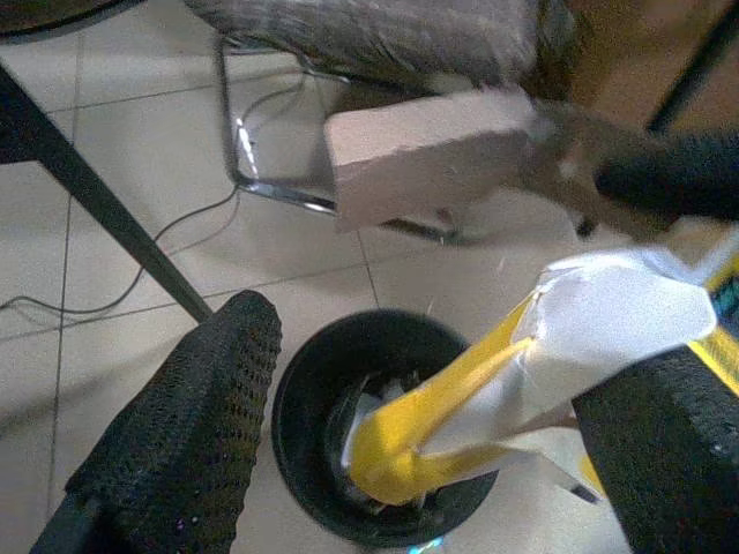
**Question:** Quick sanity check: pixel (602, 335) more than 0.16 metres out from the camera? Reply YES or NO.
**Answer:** NO

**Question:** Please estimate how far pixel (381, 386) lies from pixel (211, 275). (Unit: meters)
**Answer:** Straight line: 0.389 metres.

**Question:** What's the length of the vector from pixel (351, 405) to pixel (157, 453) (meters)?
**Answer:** They're about 0.644 metres apart.

